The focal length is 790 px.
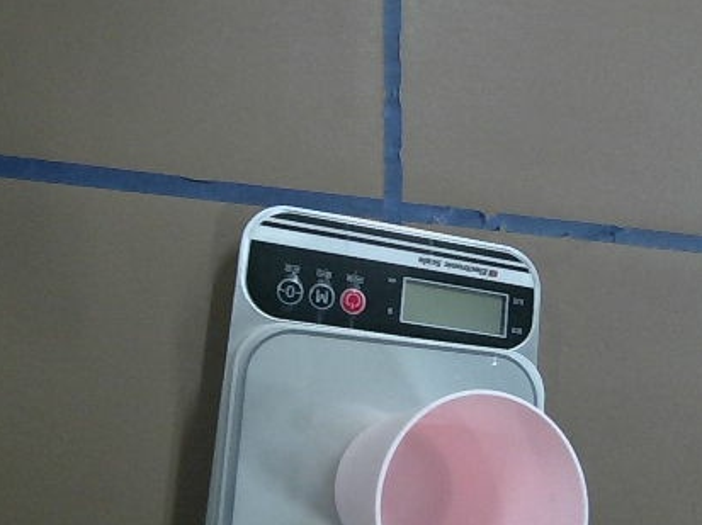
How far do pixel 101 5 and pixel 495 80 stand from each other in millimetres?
201

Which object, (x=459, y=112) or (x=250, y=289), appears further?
(x=459, y=112)

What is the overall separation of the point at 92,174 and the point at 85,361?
0.083 metres

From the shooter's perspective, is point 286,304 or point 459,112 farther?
point 459,112

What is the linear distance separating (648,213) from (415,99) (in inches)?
5.80

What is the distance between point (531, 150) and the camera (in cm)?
42.4

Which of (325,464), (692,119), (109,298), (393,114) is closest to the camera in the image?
(325,464)

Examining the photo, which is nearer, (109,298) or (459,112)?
(109,298)

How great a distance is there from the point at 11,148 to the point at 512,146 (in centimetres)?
24.5

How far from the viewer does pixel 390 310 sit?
0.364 metres

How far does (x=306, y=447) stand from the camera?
1.073ft

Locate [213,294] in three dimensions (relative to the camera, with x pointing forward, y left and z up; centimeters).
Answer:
(36.3, 6.3, -1.5)

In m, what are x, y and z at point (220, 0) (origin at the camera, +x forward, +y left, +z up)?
(0.388, 0.063, 0.126)

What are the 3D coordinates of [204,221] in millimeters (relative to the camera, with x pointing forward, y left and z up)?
(368, 67, 19)

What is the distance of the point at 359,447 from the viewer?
30.4 cm

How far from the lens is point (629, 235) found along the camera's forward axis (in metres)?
0.433

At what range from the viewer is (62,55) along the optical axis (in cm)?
36.2

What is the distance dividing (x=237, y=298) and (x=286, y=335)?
0.029 m

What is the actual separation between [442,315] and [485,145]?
10.2 cm

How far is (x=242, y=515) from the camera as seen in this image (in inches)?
12.42

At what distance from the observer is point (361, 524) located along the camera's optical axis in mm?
270

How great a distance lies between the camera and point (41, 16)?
36.3 cm

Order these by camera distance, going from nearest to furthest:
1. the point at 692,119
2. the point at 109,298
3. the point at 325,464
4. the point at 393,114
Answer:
1. the point at 325,464
2. the point at 109,298
3. the point at 393,114
4. the point at 692,119
